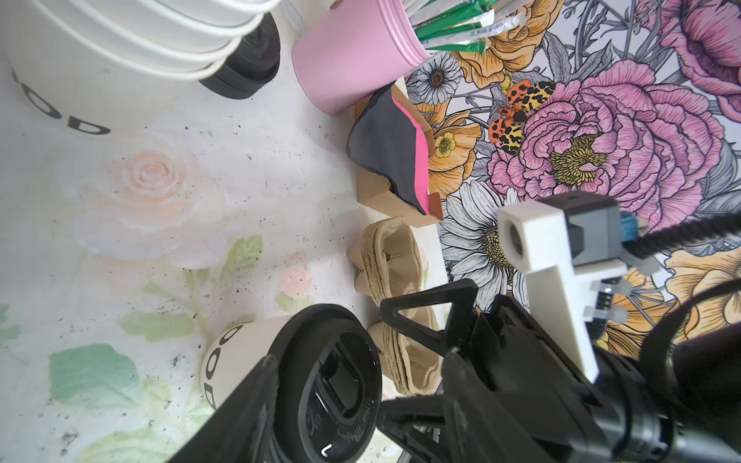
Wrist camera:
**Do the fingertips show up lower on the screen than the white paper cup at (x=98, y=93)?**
Yes.

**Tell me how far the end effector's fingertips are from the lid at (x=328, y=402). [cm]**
The distance from the fingertips to the lid at (x=328, y=402) is 6 cm.

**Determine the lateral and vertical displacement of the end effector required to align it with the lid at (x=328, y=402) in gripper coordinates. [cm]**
The alignment correction needed for the lid at (x=328, y=402) in the tool frame is 2 cm to the left and 5 cm down.

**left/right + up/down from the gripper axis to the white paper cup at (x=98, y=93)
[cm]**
In the gripper's frame, pointing the fingers straight at the white paper cup at (x=98, y=93) calls for a shift of 14 cm to the left and 8 cm up.

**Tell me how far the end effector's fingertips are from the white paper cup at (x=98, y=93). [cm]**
The distance from the fingertips to the white paper cup at (x=98, y=93) is 19 cm.

